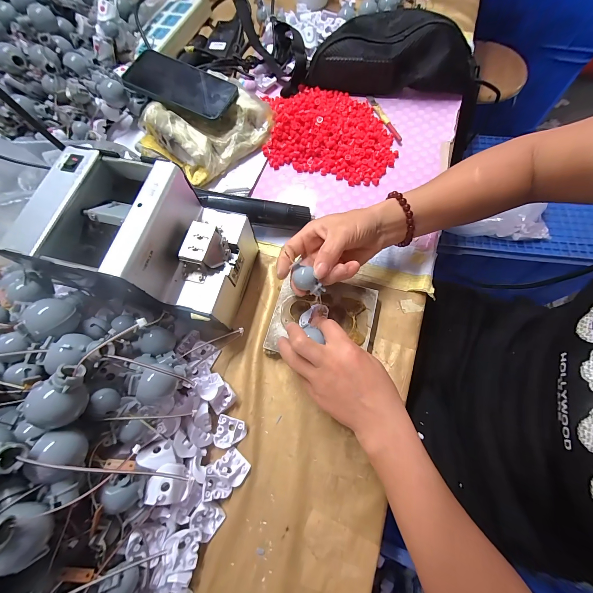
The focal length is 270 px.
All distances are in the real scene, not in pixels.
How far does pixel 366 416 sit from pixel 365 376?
0.03 metres

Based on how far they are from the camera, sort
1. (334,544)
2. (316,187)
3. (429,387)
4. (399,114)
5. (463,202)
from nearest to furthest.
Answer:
(334,544) → (463,202) → (429,387) → (316,187) → (399,114)

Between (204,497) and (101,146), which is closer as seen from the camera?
(204,497)

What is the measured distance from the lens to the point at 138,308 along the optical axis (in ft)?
1.01

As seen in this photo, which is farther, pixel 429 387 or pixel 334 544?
pixel 429 387

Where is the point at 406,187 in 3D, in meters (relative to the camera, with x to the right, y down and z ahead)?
(0.167, -0.167, 0.418)

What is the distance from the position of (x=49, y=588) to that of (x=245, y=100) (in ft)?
1.95

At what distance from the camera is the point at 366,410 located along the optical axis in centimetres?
23.7

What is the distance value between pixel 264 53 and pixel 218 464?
0.68 m

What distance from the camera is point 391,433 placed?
8.97 inches

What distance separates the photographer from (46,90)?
1.543 ft

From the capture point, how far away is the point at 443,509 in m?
0.22

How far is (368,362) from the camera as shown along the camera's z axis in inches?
9.82

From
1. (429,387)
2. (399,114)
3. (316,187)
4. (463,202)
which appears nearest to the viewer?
(463,202)

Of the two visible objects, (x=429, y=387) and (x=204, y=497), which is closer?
(x=204, y=497)

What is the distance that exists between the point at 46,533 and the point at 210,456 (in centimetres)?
13.8

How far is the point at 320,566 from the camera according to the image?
26.6 cm

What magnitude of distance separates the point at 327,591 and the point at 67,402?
290 millimetres

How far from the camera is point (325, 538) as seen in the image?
0.894ft

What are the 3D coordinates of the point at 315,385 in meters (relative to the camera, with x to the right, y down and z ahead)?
(0.017, 0.082, 0.252)

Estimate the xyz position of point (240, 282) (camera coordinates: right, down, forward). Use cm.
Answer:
(-7.3, -1.8, 35.6)

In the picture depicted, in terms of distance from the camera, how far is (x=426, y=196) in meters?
0.30

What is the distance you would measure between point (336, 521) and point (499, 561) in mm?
136
